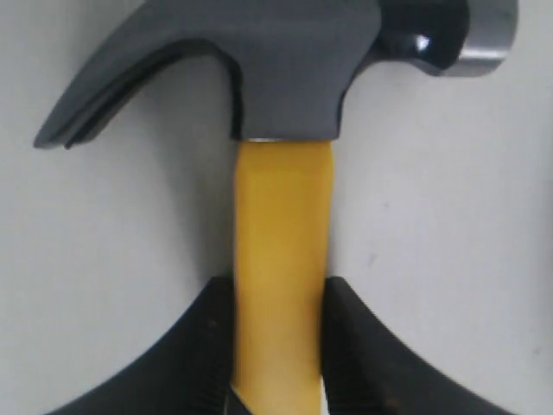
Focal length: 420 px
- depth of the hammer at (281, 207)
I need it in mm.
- approximately 97 millimetres
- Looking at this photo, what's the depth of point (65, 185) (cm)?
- approximately 11.2 centimetres
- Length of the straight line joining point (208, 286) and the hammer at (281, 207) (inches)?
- approximately 1.2 inches
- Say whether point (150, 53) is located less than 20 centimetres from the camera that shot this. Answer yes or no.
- yes
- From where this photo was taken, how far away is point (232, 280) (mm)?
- approximately 115 millimetres
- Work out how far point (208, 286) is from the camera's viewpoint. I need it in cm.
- approximately 10.8 centimetres
